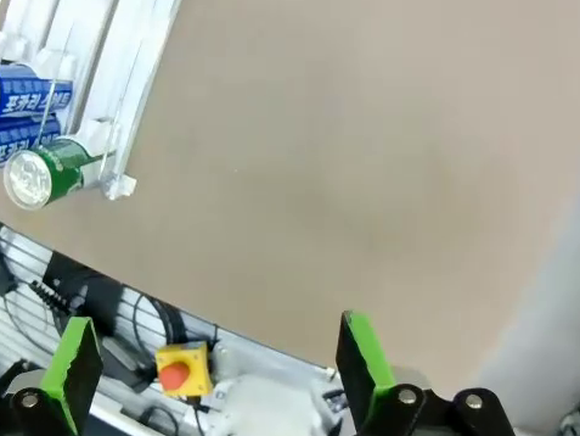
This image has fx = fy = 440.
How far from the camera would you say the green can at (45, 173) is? That's 35.0 centimeters.
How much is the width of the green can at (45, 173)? That'd be about 4.7 centimeters.
